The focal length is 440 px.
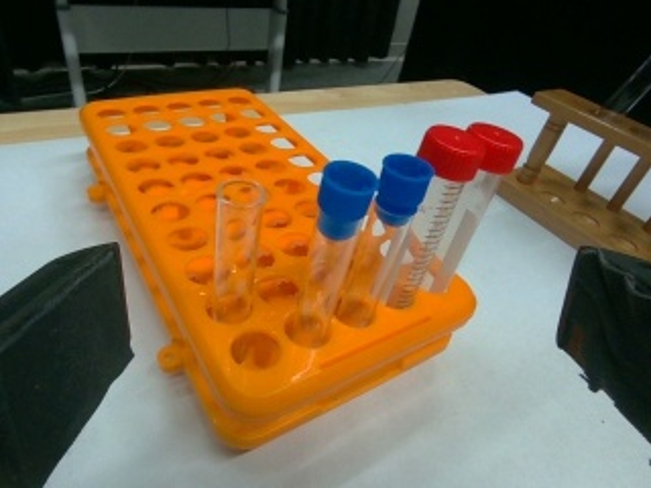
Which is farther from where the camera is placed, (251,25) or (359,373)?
(251,25)

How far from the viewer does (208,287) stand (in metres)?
0.18

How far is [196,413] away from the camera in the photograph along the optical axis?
0.610 ft

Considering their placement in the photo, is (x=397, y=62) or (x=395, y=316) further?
(x=397, y=62)

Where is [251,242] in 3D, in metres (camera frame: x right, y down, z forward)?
(-0.024, 0.000, 0.144)

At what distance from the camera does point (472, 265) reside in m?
0.30

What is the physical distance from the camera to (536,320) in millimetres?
269

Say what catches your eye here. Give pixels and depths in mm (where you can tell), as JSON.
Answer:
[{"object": "clear open tube", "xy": [239, 245]}, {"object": "orange rack", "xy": [178, 153], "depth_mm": 253}]

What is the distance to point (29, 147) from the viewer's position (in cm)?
31.3

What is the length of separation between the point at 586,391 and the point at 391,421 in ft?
0.36

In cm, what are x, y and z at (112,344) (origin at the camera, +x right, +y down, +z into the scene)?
(-3.9, 1.9, 7.9)

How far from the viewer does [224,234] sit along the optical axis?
14.0 centimetres

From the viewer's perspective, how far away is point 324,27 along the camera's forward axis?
2.25 meters

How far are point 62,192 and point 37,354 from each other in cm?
26.3

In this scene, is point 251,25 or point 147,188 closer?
point 147,188

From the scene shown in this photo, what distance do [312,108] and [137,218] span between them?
0.34 meters

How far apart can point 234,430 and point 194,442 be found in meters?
0.03

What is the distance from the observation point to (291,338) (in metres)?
0.17
